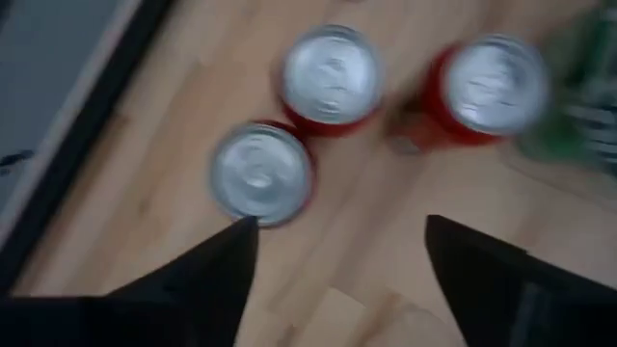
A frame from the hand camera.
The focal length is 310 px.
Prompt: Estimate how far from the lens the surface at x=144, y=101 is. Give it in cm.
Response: About 28.3 centimeters from the camera.

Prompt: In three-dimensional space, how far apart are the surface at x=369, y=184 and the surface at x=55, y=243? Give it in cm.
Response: I'd say 29.3 centimeters.

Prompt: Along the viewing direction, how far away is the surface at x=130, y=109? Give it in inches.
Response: 11.1 inches, roughly.

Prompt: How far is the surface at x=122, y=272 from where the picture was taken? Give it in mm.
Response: About 285 millimeters from the camera.

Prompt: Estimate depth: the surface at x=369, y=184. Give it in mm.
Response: The camera is 287 millimeters from the surface at x=369, y=184.

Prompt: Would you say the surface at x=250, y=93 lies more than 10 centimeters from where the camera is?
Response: yes

